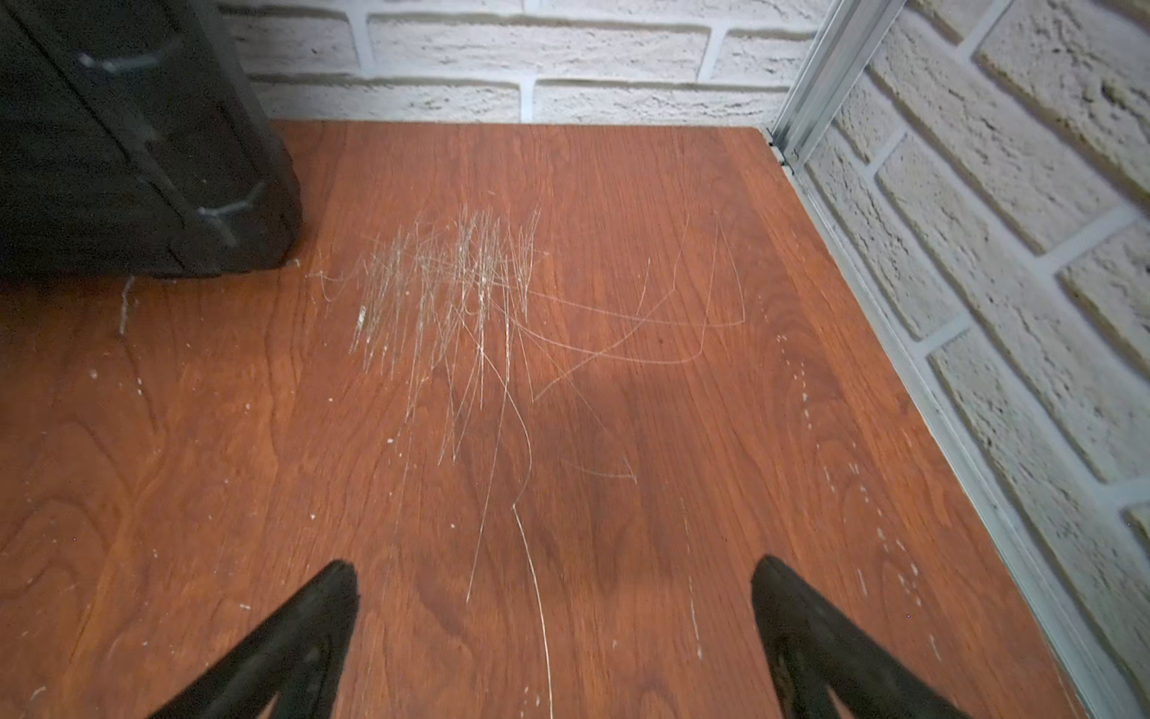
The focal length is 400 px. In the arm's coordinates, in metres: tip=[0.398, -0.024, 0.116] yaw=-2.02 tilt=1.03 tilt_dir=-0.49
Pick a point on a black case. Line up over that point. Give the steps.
Black case: at (124, 156)
Going straight down, the gripper lands at: (543, 603)
Gap right in the picture ~ -0.189 m
Gap up in the picture ~ 0.152 m
Picture right, in the arm's axes = (cos(yaw), sin(yaw)) = (cos(-2.02), sin(-2.02)) = (-0.434, -0.901)
Picture up, in the arm's axes = (-sin(yaw), cos(yaw)) = (0.901, -0.434)
Move = gap right * picture right + gap up * picture up = -0.189 * (-0.434, -0.901) + 0.152 * (0.901, -0.434) = (0.219, 0.104) m
Goal = tip + move = (0.398, -0.024) + (0.219, 0.104) = (0.617, 0.080) m
Distance to move = sqrt(0.219**2 + 0.104**2) = 0.242 m
Lined up already (within 0.02 m)? 0.242 >= 0.02, so no
